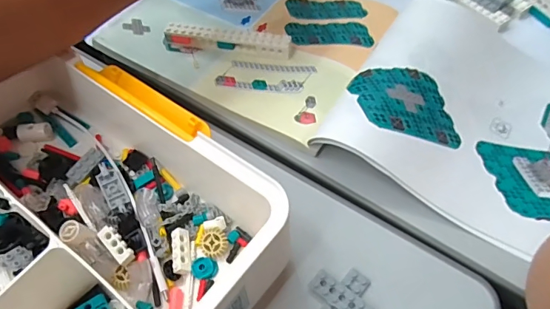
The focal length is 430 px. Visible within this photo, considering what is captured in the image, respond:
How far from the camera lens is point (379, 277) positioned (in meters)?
0.31

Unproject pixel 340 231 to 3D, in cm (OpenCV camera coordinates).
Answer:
(5.0, 5.9, 32.9)

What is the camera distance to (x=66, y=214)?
322 mm

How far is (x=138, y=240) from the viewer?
0.30 meters

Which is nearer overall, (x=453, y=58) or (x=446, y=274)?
(x=446, y=274)

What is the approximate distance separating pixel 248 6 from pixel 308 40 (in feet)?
0.29

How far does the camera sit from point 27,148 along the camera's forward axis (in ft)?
1.22

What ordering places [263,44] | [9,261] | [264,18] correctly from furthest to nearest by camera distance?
[264,18] → [263,44] → [9,261]

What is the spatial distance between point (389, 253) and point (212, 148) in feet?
0.50

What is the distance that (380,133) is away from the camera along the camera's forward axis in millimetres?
338

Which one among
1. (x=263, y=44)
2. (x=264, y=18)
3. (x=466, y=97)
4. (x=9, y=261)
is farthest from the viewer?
(x=264, y=18)

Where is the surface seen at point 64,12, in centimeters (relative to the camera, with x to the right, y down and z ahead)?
(-15.7, -10.5, 31.8)

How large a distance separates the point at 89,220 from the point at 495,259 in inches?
11.74

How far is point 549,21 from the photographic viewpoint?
45.3 centimetres

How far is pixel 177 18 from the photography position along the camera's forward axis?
47.5 cm

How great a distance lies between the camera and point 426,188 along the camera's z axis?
335mm

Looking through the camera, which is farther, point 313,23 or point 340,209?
point 313,23

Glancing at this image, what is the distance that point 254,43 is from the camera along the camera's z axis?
0.42 m

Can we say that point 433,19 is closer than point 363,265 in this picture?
No

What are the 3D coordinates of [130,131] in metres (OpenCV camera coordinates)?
(-0.123, -0.019, 0.363)

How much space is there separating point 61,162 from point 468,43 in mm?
376

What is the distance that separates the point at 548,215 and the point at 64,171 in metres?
0.38

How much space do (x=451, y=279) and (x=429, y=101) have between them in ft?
0.47
